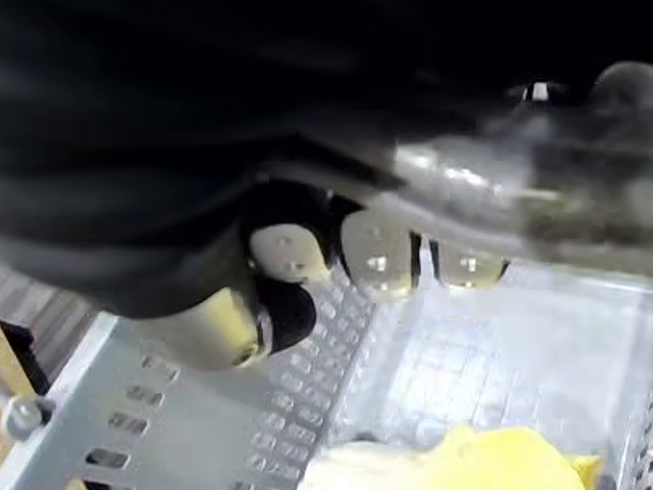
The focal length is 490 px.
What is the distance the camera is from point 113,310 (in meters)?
0.085

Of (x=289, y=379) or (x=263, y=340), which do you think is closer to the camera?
(x=263, y=340)

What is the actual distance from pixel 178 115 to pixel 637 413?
0.335 metres

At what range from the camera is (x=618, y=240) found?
5.6cm

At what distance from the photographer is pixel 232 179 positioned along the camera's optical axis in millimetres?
69

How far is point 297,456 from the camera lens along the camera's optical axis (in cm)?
34.1

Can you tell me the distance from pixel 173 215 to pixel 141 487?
8.87 inches

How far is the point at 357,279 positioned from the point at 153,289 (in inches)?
1.59

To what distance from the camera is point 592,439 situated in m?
0.291

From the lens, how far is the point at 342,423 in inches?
14.11

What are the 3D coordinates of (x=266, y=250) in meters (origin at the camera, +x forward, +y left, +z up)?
(0.090, 0.011, -0.001)

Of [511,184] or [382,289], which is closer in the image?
[511,184]

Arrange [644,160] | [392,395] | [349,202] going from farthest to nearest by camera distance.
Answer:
[392,395] → [349,202] → [644,160]

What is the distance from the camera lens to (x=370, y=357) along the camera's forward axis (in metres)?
0.371

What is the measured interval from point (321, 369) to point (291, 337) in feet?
0.787

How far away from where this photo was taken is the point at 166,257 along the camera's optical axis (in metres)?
0.073

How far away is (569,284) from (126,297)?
0.341m

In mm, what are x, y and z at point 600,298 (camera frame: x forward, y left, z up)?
(331, -198, -38)

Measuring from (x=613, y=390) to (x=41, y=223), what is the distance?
1.120ft

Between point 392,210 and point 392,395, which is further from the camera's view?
point 392,395

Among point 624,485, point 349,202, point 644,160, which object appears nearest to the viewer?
point 644,160

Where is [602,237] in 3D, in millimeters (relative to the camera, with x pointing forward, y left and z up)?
(57, -34, 1)

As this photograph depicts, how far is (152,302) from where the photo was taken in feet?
0.266
